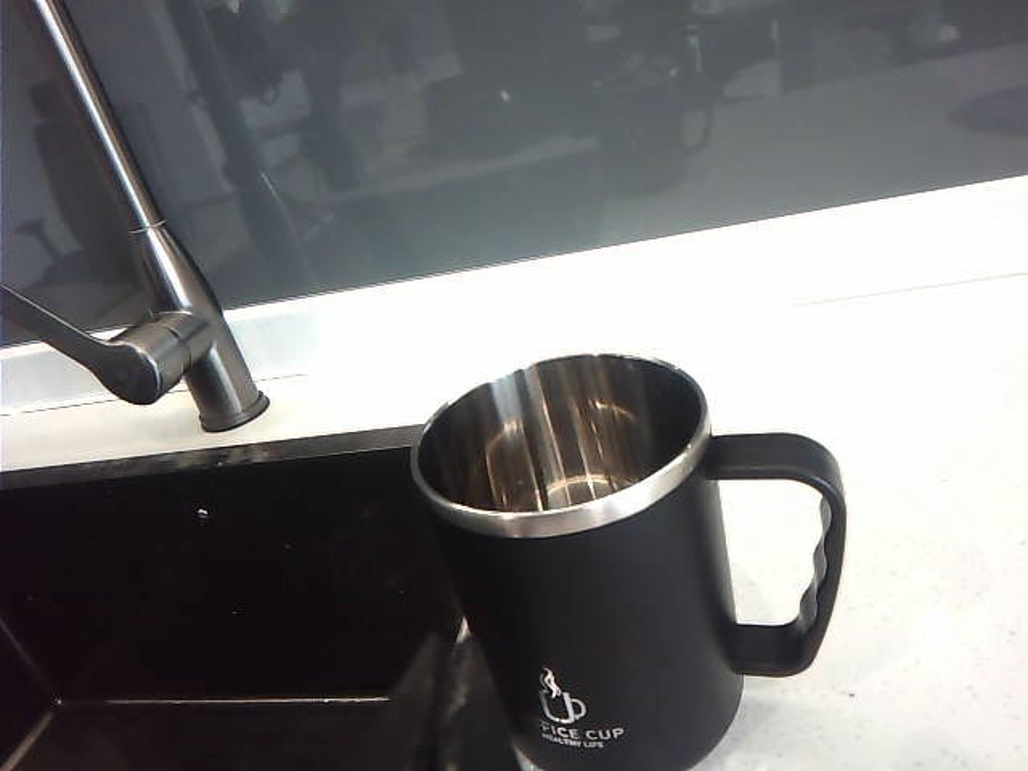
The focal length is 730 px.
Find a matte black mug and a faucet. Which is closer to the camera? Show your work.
Matte black mug: pixel (569, 474), depth ≈ 25.0 cm
Faucet: pixel (183, 341), depth ≈ 46.9 cm
Depths: 25.0 < 46.9
Closer to the camera: matte black mug
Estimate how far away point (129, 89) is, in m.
0.488
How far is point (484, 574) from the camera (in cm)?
18.5
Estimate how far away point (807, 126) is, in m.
0.445
